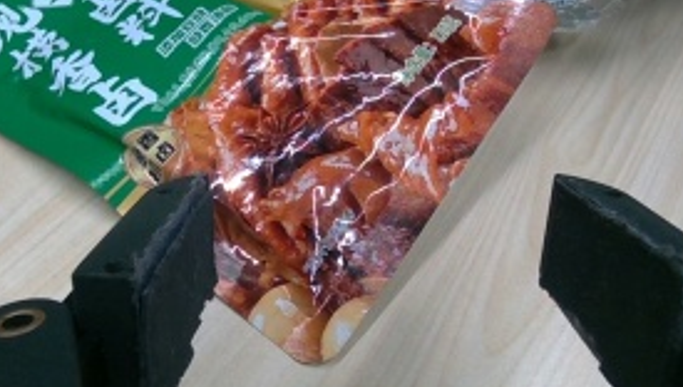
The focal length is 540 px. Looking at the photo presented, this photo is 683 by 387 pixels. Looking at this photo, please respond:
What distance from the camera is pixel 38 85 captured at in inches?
8.13

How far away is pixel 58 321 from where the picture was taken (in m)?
0.064

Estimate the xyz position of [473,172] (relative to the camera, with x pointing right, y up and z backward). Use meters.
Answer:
(0.051, 0.008, -0.210)

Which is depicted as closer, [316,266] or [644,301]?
[644,301]

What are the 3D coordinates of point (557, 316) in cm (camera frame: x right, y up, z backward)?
(6.9, -4.0, -17.6)

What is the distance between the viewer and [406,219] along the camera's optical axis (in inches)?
6.98

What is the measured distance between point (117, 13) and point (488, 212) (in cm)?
17.2

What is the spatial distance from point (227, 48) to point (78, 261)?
0.094 m

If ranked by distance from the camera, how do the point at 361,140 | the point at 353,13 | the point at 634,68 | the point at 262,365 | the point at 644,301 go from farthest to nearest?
the point at 634,68
the point at 353,13
the point at 361,140
the point at 262,365
the point at 644,301

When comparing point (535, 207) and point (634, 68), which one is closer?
point (535, 207)

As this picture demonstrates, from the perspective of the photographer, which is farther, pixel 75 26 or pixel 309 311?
pixel 75 26

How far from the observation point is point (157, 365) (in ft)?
0.239

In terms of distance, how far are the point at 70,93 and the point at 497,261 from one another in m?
0.169

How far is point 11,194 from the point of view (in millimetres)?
186

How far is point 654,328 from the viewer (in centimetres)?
7.3

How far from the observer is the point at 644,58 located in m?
0.267

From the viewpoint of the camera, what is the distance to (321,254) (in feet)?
0.563

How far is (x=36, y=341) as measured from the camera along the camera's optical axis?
6.1cm

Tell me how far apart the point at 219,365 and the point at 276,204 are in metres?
0.052

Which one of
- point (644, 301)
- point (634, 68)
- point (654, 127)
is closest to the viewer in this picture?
point (644, 301)

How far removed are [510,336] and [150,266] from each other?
5.12 inches

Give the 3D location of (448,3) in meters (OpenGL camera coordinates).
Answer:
(0.043, 0.076, -0.213)

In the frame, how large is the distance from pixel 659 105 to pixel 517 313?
137mm
